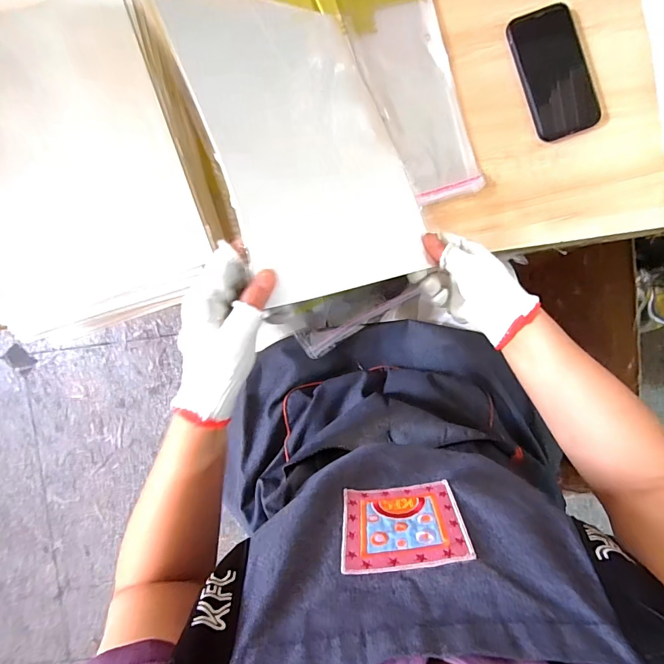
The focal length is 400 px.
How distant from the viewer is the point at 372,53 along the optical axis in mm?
512

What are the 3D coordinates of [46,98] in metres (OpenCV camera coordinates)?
(-0.279, -0.226, 0.424)

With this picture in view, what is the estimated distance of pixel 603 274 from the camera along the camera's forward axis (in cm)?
90.3

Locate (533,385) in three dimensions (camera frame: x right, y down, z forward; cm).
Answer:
(20.6, 5.6, 39.7)

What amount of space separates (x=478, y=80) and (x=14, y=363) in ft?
5.13

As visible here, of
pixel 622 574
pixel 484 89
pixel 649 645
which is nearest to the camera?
pixel 649 645

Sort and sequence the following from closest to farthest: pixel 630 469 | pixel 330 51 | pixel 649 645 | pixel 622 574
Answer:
1. pixel 649 645
2. pixel 622 574
3. pixel 630 469
4. pixel 330 51

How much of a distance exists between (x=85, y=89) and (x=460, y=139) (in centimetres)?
40.4

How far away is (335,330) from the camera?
55.7 cm

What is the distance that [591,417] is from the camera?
1.166ft

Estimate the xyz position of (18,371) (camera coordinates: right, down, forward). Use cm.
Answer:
(-103.3, 14.0, 135.5)

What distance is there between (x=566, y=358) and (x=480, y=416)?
0.15 meters

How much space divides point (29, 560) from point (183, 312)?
60.59 inches

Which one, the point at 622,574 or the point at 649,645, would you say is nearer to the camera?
the point at 649,645

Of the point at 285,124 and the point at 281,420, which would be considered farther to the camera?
the point at 281,420

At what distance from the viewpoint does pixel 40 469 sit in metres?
1.35

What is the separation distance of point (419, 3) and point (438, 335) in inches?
15.77

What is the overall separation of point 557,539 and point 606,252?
0.86m

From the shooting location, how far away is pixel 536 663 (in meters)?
0.16

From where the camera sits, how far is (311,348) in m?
0.55

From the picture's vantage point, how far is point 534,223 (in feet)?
1.63

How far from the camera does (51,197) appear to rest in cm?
42.2

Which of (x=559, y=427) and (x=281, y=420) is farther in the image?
(x=281, y=420)
